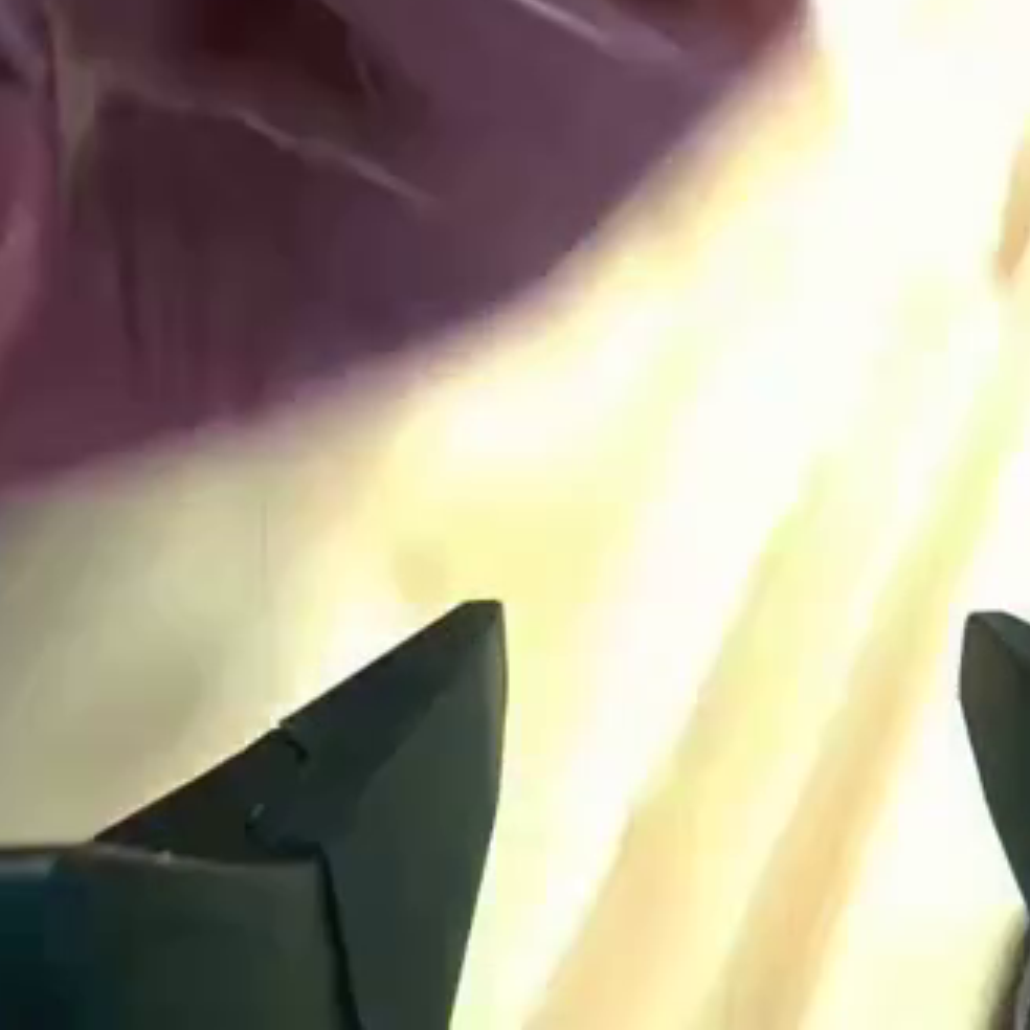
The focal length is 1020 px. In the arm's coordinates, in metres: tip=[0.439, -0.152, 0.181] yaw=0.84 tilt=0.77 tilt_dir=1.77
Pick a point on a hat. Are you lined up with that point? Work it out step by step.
Hat: pixel (117, 186)
Going straight down, the gripper lands at: (370, 695)
Gap right in the picture ≈ -0.067 m
Gap up in the picture ≈ 0.113 m
Picture right, in the arm's axes = (cos(yaw), sin(yaw)) = (cos(0.84), sin(0.84)) = (0.667, 0.745)
Picture up, in the arm's axes = (-sin(yaw), cos(yaw)) = (-0.745, 0.667)
Move = gap right * picture right + gap up * picture up = -0.067 * (0.667, 0.745) + 0.113 * (-0.745, 0.667) = (-0.129, 0.025) m
Goal = tip + move = (0.439, -0.152) + (-0.129, 0.025) = (0.310, -0.127) m
Length of the move = sqrt((-0.129)^2 + 0.025^2) = 0.131 m
Lined up (within 0.02 m)? 0.131 >= 0.02, so no
